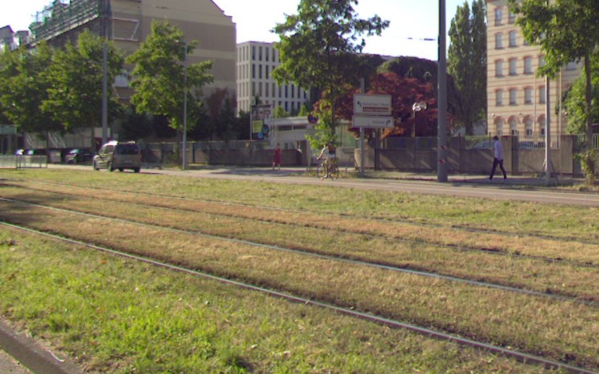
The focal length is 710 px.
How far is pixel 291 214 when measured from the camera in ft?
44.7

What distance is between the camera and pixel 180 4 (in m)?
81.1

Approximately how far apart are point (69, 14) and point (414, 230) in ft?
264

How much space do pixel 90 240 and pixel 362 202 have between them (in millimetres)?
8144

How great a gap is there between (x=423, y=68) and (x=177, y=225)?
141 ft

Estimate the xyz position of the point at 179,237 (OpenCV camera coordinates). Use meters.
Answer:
(-1.59, 0.67, 10.33)

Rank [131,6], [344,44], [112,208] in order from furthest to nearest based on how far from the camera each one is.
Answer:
[131,6]
[344,44]
[112,208]

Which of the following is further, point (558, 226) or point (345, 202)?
point (345, 202)

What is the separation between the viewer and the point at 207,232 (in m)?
11.1

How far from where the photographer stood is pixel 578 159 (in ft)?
91.4

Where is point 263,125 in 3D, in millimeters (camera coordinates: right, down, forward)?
(-2497, -4399, 52819)

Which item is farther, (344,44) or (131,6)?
(131,6)

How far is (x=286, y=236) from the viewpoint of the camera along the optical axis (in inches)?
405

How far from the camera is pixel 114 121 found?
70148 millimetres

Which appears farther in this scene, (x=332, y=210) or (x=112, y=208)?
(x=112, y=208)

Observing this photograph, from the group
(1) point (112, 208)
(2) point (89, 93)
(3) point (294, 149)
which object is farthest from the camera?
(2) point (89, 93)

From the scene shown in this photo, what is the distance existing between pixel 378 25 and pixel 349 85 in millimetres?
3371

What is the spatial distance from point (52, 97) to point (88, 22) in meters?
14.0

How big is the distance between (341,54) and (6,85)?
56949 millimetres

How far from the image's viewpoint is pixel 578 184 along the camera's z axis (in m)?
23.6

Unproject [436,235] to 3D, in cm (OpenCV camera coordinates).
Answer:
(193, 68, 987)

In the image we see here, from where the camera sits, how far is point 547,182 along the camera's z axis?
27665mm

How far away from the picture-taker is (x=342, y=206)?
645 inches
